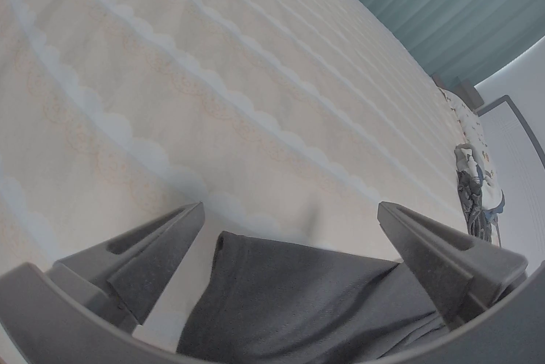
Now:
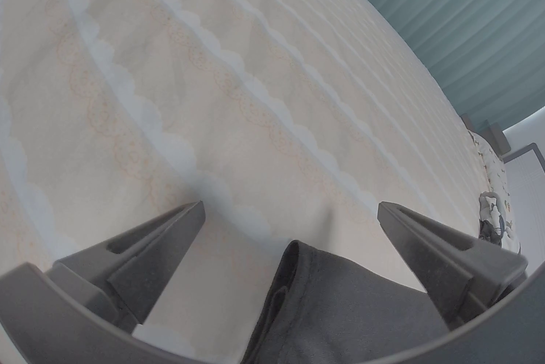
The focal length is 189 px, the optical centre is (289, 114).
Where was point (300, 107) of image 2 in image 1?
[234, 75]
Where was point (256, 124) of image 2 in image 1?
[188, 94]
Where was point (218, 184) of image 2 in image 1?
[153, 151]
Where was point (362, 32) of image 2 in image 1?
out of view
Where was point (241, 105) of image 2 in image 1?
[172, 79]
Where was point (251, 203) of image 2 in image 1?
[185, 165]
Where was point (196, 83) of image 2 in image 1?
[130, 67]
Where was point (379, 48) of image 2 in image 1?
[332, 14]
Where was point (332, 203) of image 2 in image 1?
[273, 160]
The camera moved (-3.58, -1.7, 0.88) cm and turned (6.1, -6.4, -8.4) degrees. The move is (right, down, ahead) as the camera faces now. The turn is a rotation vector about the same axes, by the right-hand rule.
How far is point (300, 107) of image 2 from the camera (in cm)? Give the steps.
In image 1: (234, 75)
Lens distortion: small
With the camera's turn undone = (234, 75) rotated by (-6.1, 6.4, 8.4) degrees = (261, 90)
Disparity in x = 261 - 300 = -39 px
Pixels from centre = 261 - 289 = -28 px
Depth = (focal length * move right - pixels from centre * move ahead) / disparity = (189 * (-3.58) - (-28) * 0.88) / (-39) = (-676.62 - (-24.64)) / (-39) = -651.98 / (-39) = 16.7 cm
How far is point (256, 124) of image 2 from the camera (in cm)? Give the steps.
In image 1: (188, 94)
Lens distortion: too large to triangulate
Estimated depth: about 13.3 cm
